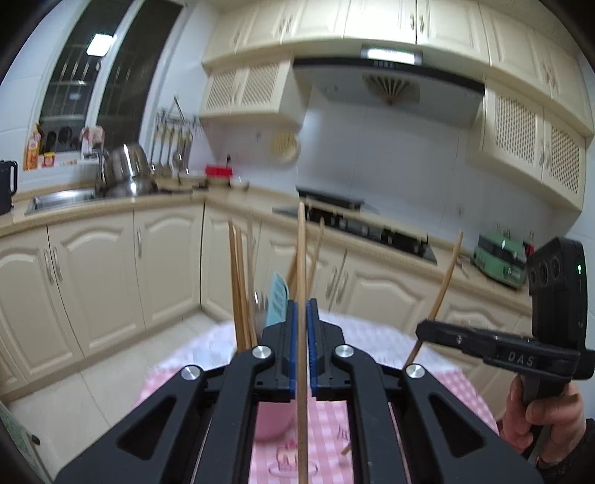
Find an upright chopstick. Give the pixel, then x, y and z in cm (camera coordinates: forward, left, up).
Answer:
(302, 283), at (13.0, -0.1, -2.0)

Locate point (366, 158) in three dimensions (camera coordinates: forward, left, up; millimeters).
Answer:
(1275, -407, 548)

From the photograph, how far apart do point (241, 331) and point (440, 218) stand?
1305mm

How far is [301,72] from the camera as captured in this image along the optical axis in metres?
0.90

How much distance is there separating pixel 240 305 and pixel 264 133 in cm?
162.1

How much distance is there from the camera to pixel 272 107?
1.14 metres

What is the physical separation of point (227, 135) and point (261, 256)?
1270mm

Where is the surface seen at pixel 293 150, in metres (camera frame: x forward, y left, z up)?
(1.447, 0.045, 0.664)

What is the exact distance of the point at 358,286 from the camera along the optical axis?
0.86m

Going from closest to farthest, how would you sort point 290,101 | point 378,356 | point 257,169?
point 378,356, point 290,101, point 257,169

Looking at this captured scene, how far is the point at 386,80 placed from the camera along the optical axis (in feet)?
2.72

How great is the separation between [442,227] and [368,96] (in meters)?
0.87

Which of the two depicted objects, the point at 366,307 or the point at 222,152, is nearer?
the point at 366,307

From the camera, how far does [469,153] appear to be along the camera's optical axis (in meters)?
0.93

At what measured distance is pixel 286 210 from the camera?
1.12 meters

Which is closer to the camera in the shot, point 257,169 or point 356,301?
point 356,301

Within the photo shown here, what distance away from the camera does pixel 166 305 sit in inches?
44.00

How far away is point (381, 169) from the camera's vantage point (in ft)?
4.10
